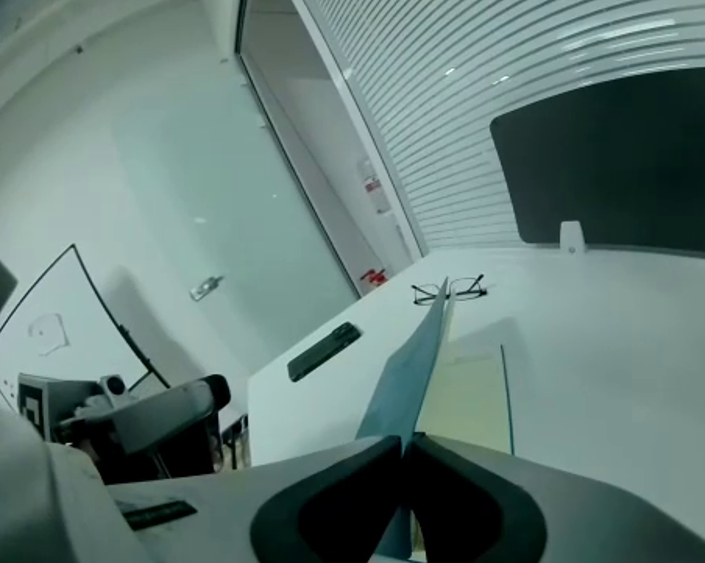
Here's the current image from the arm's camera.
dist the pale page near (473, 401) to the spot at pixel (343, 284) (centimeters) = 149.1
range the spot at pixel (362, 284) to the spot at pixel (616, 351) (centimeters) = 166.5
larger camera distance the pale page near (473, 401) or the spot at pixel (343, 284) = spot at pixel (343, 284)
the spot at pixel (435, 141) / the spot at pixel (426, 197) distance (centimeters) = 16.0
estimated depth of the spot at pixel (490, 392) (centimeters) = 17.5
